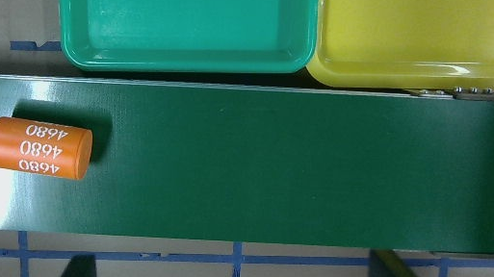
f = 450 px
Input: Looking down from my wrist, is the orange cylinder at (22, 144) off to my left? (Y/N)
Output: Y
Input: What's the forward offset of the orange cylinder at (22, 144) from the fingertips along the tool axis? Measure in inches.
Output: 9.1 in
